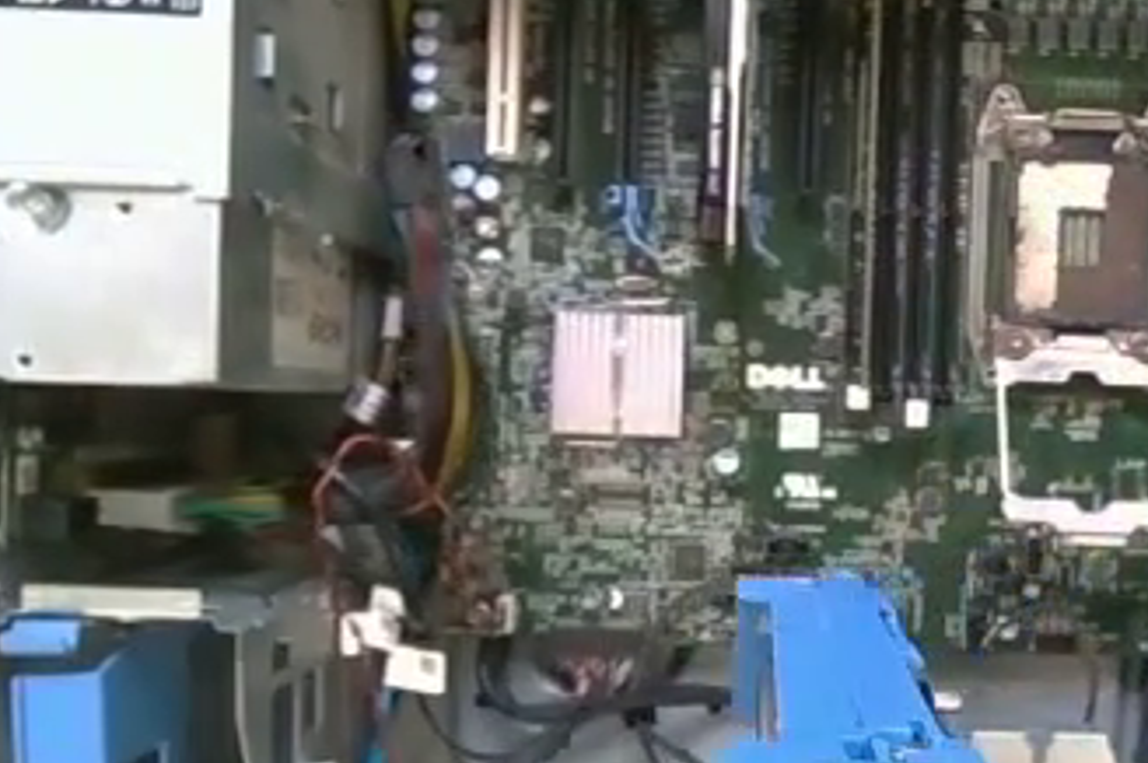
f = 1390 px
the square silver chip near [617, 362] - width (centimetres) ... 4
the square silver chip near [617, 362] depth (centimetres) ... 47
